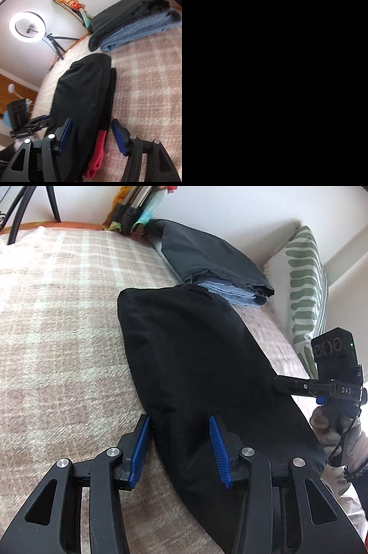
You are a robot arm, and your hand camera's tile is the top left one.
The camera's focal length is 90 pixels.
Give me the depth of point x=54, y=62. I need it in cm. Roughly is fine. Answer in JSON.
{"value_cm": 77}
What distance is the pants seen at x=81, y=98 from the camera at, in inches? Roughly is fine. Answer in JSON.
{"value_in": 6}
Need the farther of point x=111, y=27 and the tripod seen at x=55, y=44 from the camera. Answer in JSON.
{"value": "tripod seen at x=55, y=44"}
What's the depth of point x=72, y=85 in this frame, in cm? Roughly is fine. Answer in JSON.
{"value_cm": 18}
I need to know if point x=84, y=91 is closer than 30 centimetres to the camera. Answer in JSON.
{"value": true}
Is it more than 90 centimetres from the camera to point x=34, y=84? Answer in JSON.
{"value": true}
